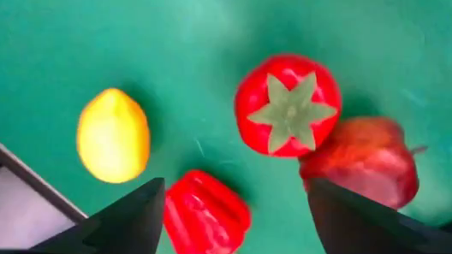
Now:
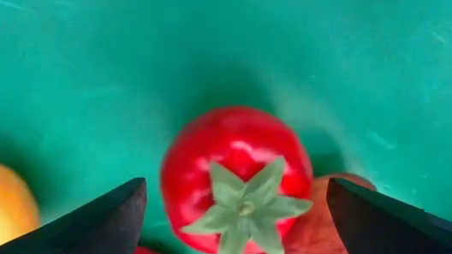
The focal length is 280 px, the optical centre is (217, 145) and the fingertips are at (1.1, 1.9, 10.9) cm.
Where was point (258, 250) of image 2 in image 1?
[299, 146]
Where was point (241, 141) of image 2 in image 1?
[289, 69]
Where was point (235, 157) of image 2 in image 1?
[284, 78]
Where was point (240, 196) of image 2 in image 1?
[286, 101]
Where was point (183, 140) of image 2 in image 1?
[252, 74]
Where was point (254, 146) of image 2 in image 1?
[298, 73]
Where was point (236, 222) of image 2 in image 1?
[283, 120]
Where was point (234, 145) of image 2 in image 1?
[284, 71]
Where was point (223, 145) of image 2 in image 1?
[276, 70]
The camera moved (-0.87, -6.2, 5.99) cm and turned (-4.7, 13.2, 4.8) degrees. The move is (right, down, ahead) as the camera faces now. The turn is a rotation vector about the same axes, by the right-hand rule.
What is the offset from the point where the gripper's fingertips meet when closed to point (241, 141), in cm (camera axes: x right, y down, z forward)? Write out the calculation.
In image 1: (289, 69)
Lens distortion: small
With the camera's turn undone = (289, 69) rotated by (4.7, -13.2, -4.8) degrees = (217, 43)
Parallax in y = 43 - 141 = -98 px
Pixels from centre = 43 - 145 = -102 px
Depth = (focal length × move down - pixels from centre × move ahead) / parallax = (280 × (-6.2) - (-102) × 5.99) / (-98) = (-1736 - (-610.98)) / (-98) = -1125.02 / (-98) = 11.5 cm
Right of the camera = (x - centre x) × depth / focal length = (241 - 217) × 11.5 / 280 = 1.0 cm
Down from the camera = (y - centre y) × depth / focal length = (141 - 145) × 11.5 / 280 = -0.2 cm
Offset = (right, down, depth) - fingertips = (1.0, -0.2, 11.5) - (1.1, 1.9, 10.9) = (-0.1, -2.1, 0.6) cm
Between the fingers? maybe
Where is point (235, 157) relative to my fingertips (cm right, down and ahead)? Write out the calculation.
In image 1: (284, 78)
Lens distortion: small
With the camera's turn undone = (284, 78) rotated by (4.7, -13.2, -4.8) degrees = (212, 52)
Parallax in y = 52 - 157 = -105 px
Pixels from centre = 52 - 145 = -93 px
Depth = (focal length × move down - pixels from centre × move ahead) / parallax = (280 × (-6.2) - (-93) × 5.99) / (-105) = (-1736 - (-557.07)) / (-105) = -1178.93 / (-105) = 11.2 cm
Right of the camera = (x - centre x) × depth / focal length = (235 - 217) × 11.2 / 280 = 0.7 cm
Down from the camera = (y - centre y) × depth / focal length = (157 - 145) × 11.2 / 280 = 0.5 cm
Offset = (right, down, depth) - fingertips = (0.7, 0.5, 11.2) - (1.1, 1.9, 10.9) = (-0.4, -1.4, 0.3) cm
Between the fingers? maybe
